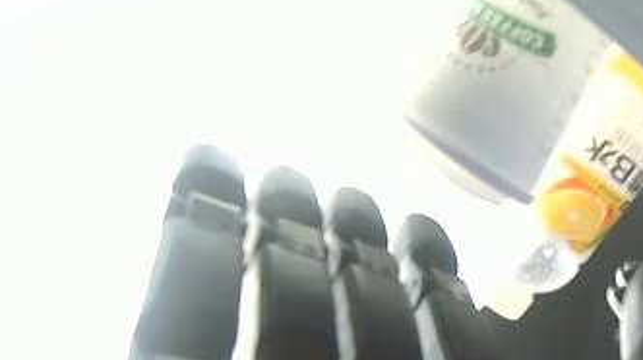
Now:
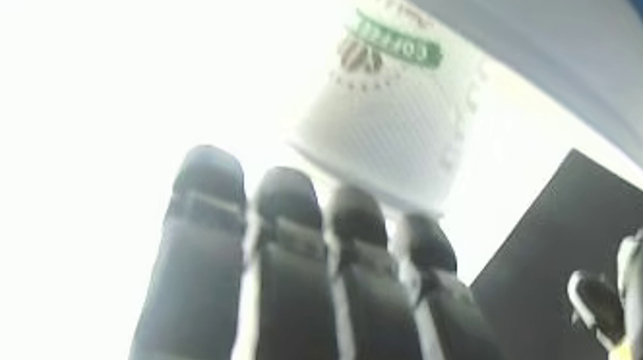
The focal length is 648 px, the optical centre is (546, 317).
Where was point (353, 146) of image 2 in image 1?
[464, 124]
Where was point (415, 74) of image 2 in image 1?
[529, 61]
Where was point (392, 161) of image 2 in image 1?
[498, 142]
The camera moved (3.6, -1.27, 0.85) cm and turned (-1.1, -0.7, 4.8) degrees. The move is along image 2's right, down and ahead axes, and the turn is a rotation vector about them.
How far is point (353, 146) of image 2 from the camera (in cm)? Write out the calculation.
Match in image 1: (464, 124)
Lens distortion: small
Corrected for the turn = (464, 124) rotated by (1.1, 0.7, -4.8) degrees = (455, 118)
Shift in x = 455 - 353 = 102 px
Pixels from centre = 455 - 546 = -91 px
Depth = (focal length * move right - pixels from centre * move ahead) / shift = (648 * 3.6 - (-91) * 0.85) / 102 = (2332.8 - (-77.35)) / 102 = 2410.15 / 102 = 23.6 cm
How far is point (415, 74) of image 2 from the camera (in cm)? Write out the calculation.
Match in image 1: (529, 61)
Lens distortion: small
Corrected for the turn = (529, 61) rotated by (1.1, 0.7, -4.8) degrees = (515, 49)
Shift in x = 515 - 415 = 100 px
Pixels from centre = 515 - 546 = -31 px
Depth = (focal length * move right - pixels from centre * move ahead) / shift = (648 * 3.6 - (-31) * 0.85) / 100 = (2332.8 - (-26.35)) / 100 = 2359.15 / 100 = 23.6 cm
